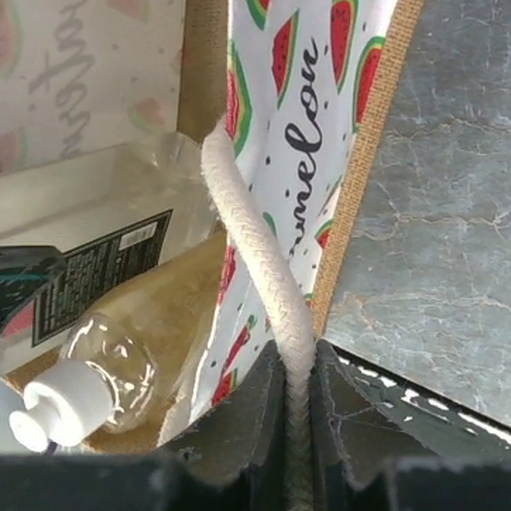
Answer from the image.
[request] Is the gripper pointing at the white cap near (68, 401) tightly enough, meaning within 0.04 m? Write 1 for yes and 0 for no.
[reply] 0
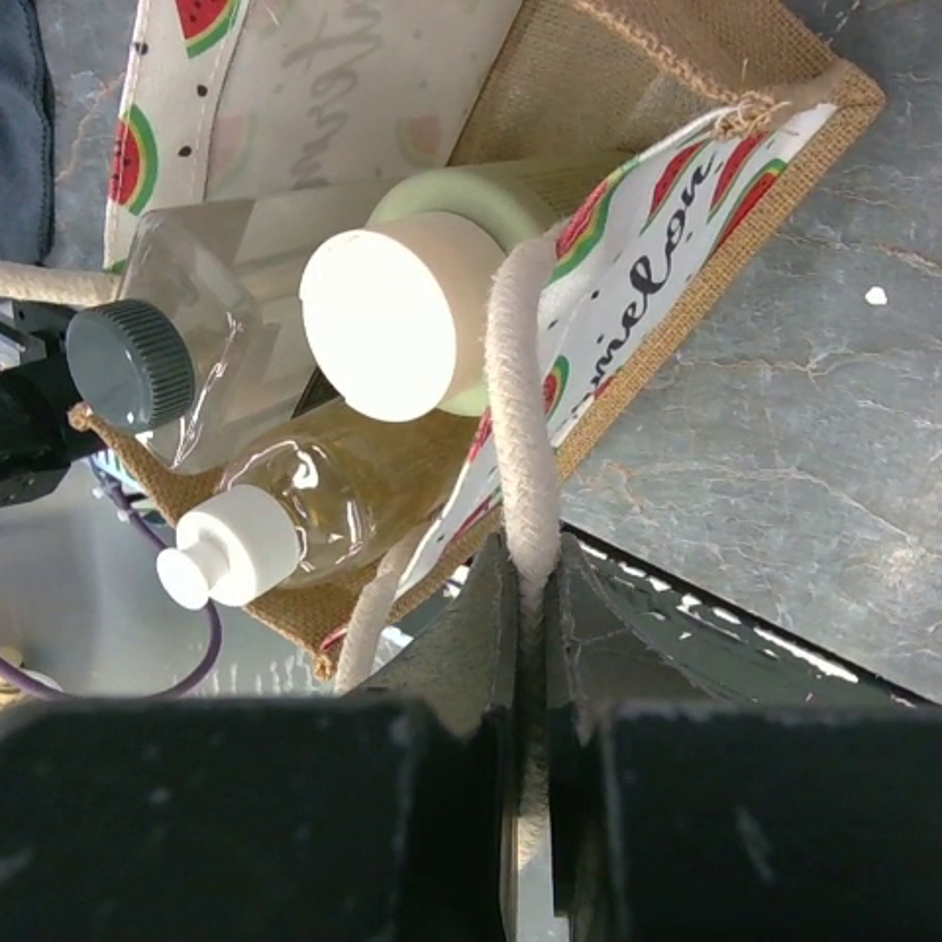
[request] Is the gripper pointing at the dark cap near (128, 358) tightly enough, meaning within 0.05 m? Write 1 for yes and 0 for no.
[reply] 0
